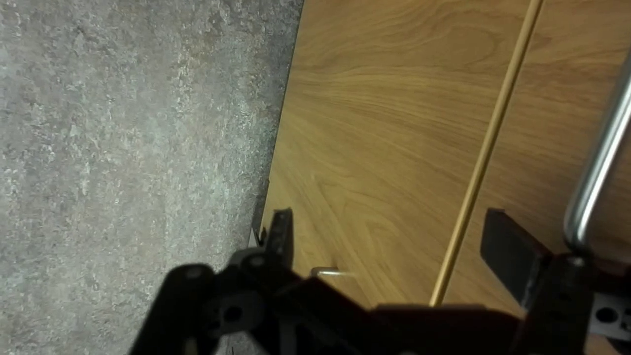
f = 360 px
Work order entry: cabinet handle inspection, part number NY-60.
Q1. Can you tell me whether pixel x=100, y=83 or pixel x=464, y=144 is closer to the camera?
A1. pixel x=464, y=144

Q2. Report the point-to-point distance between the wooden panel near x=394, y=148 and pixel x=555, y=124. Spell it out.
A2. thirteen centimetres

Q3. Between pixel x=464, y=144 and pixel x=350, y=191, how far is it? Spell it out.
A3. sixteen centimetres

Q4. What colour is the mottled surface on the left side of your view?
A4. The mottled surface on the left is grey.

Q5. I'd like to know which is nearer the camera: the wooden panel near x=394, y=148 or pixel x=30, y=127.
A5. the wooden panel near x=394, y=148

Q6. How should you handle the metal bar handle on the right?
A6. Grip it firmly and pull steadily.

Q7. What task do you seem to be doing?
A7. Probably opening or closing a cabinet.

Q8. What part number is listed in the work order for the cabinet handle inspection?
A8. The part number listed is NY-60.

